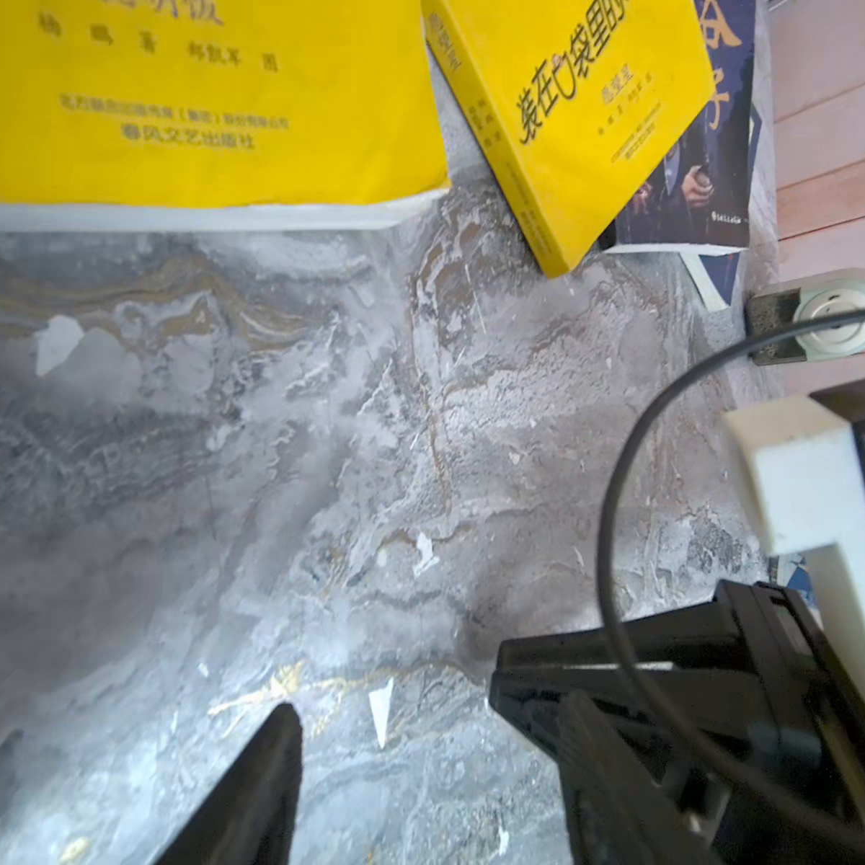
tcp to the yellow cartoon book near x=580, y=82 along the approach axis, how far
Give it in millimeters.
It's 181 millimeters.

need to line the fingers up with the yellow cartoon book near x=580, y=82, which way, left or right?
Right, no doubt.

